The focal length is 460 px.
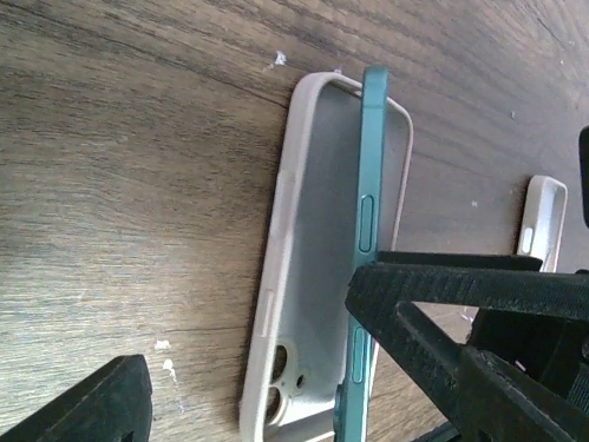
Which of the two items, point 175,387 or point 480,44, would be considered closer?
point 175,387

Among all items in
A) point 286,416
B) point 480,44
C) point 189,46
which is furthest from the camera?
point 480,44

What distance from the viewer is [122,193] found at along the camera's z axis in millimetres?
137

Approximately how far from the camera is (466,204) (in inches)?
11.72

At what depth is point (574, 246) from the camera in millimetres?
492

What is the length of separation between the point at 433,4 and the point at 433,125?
0.063 metres

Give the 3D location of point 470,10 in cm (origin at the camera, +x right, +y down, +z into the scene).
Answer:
(10.2, -12.3, 26.2)

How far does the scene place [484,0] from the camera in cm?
27.2

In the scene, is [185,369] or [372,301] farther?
[185,369]

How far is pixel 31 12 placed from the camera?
0.113m

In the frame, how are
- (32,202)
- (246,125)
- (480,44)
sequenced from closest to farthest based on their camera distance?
(32,202) → (246,125) → (480,44)

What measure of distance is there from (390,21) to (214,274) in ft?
0.464

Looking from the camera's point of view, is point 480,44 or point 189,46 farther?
point 480,44

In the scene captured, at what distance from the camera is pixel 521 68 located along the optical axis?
325 mm

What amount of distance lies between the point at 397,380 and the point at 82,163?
21.5 centimetres

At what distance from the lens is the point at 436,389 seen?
126 millimetres

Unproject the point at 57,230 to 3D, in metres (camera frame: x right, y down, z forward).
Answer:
(-0.065, 0.003, 0.126)

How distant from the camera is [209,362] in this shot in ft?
0.559

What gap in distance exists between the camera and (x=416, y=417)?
0.295 m

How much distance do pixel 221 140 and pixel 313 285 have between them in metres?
0.078

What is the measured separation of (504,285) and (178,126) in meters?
0.107

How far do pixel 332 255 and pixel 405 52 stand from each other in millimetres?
107

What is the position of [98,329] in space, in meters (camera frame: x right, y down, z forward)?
(-0.058, 0.032, 0.139)
